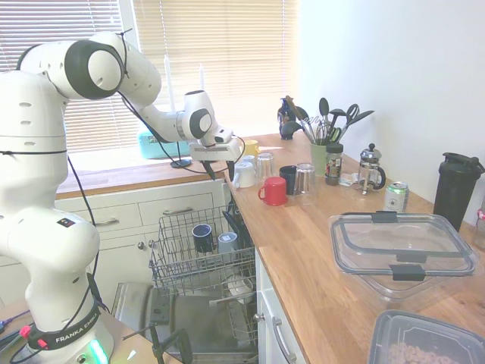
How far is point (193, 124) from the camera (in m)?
0.895
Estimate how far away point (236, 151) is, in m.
1.036
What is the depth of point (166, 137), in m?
0.947
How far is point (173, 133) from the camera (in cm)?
92.4
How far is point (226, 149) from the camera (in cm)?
104.1
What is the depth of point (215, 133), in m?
1.010
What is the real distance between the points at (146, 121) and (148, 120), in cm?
0.8
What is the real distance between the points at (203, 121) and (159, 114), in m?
0.140
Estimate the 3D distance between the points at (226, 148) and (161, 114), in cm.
24.0
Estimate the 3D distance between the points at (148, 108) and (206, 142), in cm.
23.1
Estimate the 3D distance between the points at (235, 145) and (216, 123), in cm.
10.1
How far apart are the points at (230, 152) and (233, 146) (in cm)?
2.4
